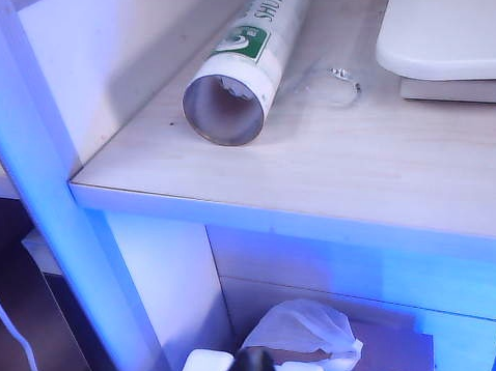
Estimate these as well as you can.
Euclidean distance to the rolled tube @ (257, 47) from fingertips - 36 cm.
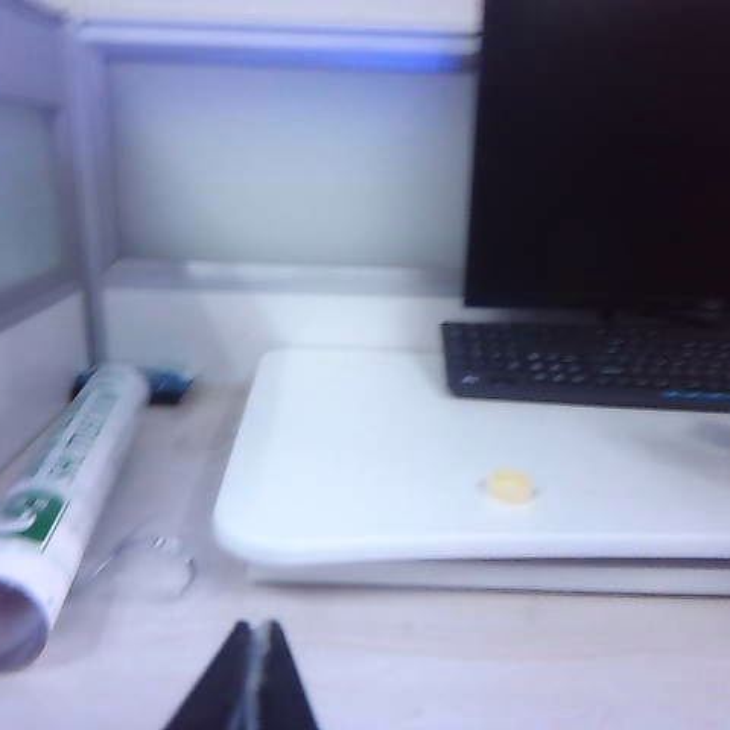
Euclidean distance to the rolled tube @ (44, 523) from fingertips - 40 cm.
